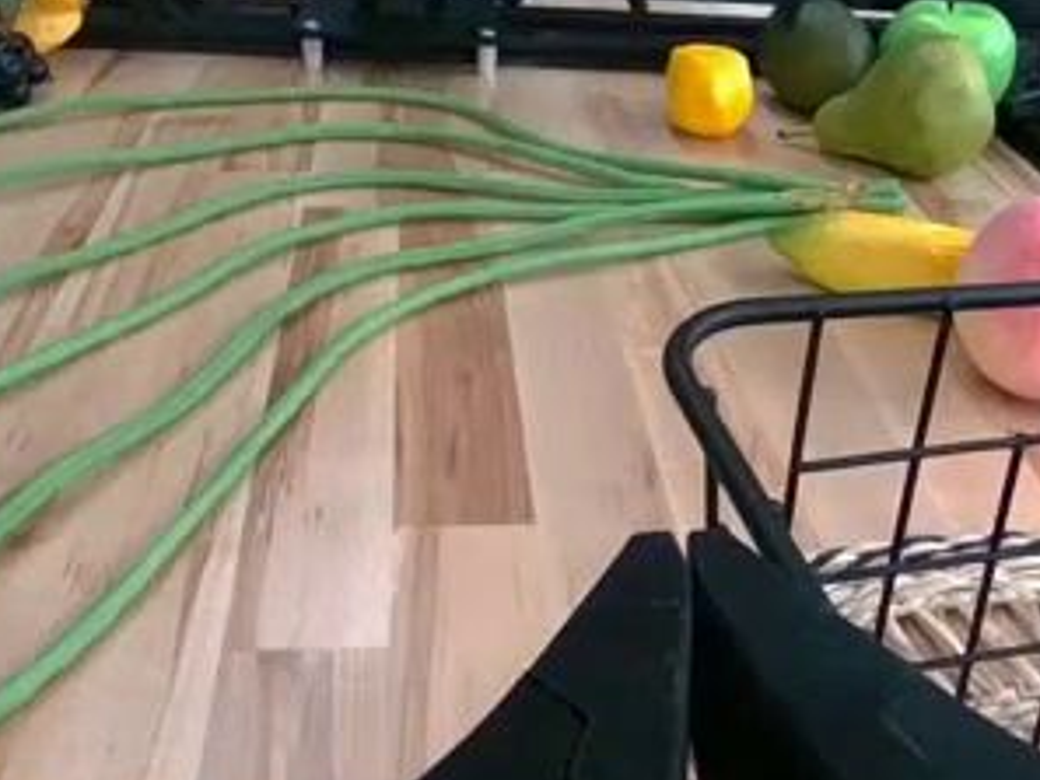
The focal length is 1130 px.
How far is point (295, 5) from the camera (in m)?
0.724
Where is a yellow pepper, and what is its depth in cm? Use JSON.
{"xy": [712, 78], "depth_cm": 63.2}
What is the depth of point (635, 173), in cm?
58.1
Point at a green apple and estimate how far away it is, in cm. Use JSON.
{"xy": [936, 15], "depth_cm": 66.2}
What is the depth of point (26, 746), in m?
0.267
